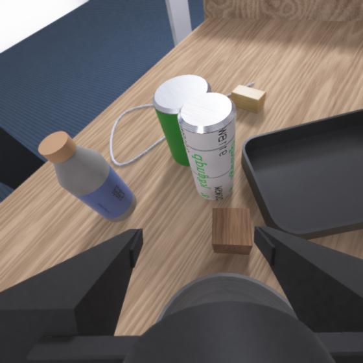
Find the gripper displacement, left-right and up-down in the camera view, that aligns it with the can at (210, 143). Reply in plain English.
=> You'd go 1.4 cm right and 6.1 cm up.
Are your fingers closer to the block at (231, 231) or the bottle? Reply in plain English.
=> Closest is the block.
What's the z-distance of the can at (210, 143) from the camera? Reply in plain English.
=> It's 17.5 cm away.
